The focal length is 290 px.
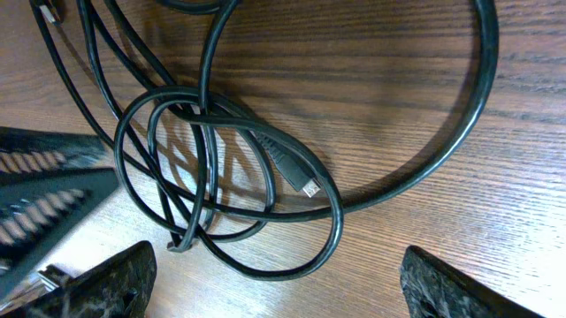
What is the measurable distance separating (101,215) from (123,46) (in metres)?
0.224

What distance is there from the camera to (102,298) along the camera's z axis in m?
0.066

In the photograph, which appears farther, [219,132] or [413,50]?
[219,132]

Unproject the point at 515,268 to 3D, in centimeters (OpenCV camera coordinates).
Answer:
(10.4, 4.9, 12.5)

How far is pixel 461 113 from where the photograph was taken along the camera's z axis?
0.114 m

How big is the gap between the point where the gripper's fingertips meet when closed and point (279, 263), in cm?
11.8

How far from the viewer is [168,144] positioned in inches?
8.61

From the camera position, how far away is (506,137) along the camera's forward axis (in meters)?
0.109

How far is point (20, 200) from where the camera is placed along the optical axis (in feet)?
0.451

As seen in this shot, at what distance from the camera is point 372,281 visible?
0.553ft

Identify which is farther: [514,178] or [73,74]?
[73,74]

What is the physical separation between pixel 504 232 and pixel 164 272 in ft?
1.001

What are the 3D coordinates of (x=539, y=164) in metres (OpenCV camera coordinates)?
(0.098, 0.003, 0.107)

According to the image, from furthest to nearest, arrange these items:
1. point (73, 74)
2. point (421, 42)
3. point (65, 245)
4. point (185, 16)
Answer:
1. point (65, 245)
2. point (73, 74)
3. point (185, 16)
4. point (421, 42)

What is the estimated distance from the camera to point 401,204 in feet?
0.463

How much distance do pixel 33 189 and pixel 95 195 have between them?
0.029 meters

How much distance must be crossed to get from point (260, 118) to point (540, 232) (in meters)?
0.138

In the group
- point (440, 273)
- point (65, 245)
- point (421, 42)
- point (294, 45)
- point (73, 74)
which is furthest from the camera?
point (65, 245)

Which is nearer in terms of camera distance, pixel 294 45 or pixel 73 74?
pixel 294 45

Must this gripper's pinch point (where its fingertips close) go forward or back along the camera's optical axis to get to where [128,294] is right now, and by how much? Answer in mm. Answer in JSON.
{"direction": "back", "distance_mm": 17}

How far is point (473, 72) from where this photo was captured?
0.107 m

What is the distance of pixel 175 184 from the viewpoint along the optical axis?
9.21 inches

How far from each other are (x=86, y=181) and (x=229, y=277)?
5.57 inches

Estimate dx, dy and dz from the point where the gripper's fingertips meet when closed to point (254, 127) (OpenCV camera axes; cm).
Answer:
(-1.3, -5.0, 5.3)

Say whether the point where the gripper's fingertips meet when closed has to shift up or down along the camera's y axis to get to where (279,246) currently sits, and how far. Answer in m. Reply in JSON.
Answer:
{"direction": "down", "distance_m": 0.027}

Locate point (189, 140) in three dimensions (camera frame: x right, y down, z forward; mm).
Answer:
(-65, -13, 204)

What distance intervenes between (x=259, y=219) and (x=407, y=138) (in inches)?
4.01
